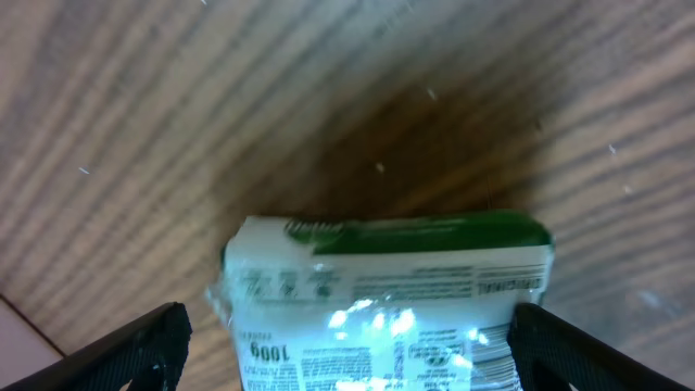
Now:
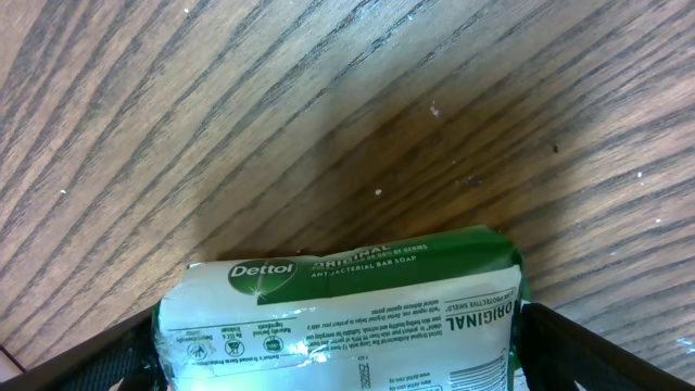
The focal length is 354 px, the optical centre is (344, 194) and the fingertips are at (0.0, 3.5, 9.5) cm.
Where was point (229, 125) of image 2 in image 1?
[242, 107]
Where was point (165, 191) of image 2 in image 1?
[183, 170]
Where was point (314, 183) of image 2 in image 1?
[321, 160]
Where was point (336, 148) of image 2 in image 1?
[341, 128]
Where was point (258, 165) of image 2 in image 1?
[270, 145]
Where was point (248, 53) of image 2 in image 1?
[260, 41]
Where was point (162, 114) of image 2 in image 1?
[179, 98]
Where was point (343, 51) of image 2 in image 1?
[348, 39]
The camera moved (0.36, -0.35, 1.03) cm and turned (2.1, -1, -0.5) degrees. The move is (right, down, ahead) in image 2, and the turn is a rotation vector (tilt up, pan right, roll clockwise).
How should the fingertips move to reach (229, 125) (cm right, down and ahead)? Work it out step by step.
In image 1: (242, 107)
Lens distortion: small
Corrected for the turn = (242, 107) rotated by (-2.1, 1, 0.5) degrees = (250, 120)
Shift in x = 250 - 229 = 21 px
Pixels from centre = 250 - 344 = -94 px
Depth = (focal length * move right - pixels from centre * move ahead) / shift = (354 * 0.36 - (-94) * 1.03) / 21 = (127.44 - (-96.82)) / 21 = 224.26 / 21 = 10.7 cm
Right of the camera = (x - centre x) * depth / focal length = (229 - 344) * 10.7 / 354 = -3.5 cm
Down from the camera = (y - centre y) * depth / focal length = (125 - 194) * 10.7 / 354 = -2.1 cm
From the fingertips = (right, down, depth) - fingertips = (-3.5, -2.1, 10.7) - (0.0, 3.5, 9.5) = (-3.5, -5.6, 1.2) cm
Would the fingertips close on that exact spot? no
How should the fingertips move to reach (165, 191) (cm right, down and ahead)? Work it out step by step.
In image 1: (183, 170)
Lens distortion: small
Corrected for the turn = (183, 170) rotated by (-2.1, 1, 0.5) degrees = (191, 182)
Shift in x = 191 - 165 = 26 px
Pixels from centre = 191 - 344 = -153 px
Depth = (focal length * move right - pixels from centre * move ahead) / shift = (354 * 0.36 - (-153) * 1.03) / 26 = (127.44 - (-157.59)) / 26 = 285.03 / 26 = 11.0 cm
Right of the camera = (x - centre x) * depth / focal length = (165 - 344) * 11.0 / 354 = -5.6 cm
Down from the camera = (y - centre y) * depth / focal length = (191 - 194) * 11.0 / 354 = -0.1 cm
From the fingertips = (right, down, depth) - fingertips = (-5.6, -0.1, 11.0) - (0.0, 3.5, 9.5) = (-5.6, -3.6, 1.5) cm
Would the fingertips close on that exact spot? no
